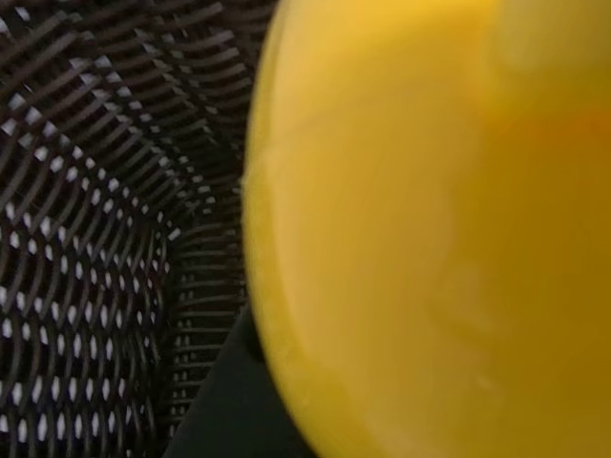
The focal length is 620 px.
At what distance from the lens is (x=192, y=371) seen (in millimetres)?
216

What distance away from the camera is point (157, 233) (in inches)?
9.10

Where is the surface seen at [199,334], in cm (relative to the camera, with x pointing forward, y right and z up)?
(22.1, -3.5, -3.5)

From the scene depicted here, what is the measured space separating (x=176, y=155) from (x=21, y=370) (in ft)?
0.26

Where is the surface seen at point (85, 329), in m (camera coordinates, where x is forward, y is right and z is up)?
(0.198, -0.063, -0.029)

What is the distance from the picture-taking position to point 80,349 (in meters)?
0.20

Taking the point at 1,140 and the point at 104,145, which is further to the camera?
the point at 104,145

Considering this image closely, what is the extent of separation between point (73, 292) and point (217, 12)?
92 millimetres

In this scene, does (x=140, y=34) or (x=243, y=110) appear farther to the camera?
(x=243, y=110)

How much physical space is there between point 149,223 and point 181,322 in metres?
0.04

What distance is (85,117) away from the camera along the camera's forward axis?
0.19 m

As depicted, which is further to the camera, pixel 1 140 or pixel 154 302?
pixel 154 302

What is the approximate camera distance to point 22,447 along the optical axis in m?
0.17

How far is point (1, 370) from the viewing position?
0.561 feet

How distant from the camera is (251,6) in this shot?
159 mm

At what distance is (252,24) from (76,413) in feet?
0.39

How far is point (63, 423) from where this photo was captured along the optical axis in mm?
187
